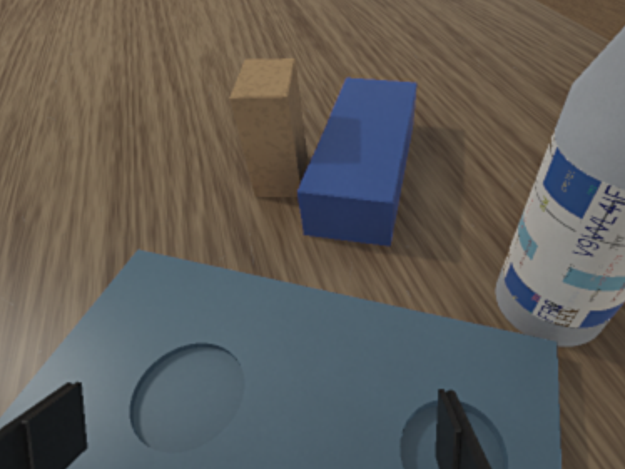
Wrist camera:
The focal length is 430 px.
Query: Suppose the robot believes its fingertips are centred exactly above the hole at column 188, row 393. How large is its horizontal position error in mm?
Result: 39 mm
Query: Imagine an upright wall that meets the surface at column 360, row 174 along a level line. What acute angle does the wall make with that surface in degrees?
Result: 90 degrees
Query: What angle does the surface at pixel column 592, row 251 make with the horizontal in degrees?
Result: 90 degrees
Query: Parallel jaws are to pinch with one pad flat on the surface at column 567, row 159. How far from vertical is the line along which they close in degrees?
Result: 89 degrees
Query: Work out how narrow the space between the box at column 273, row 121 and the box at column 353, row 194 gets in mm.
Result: 9 mm
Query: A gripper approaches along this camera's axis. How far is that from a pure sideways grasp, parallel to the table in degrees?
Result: 46 degrees
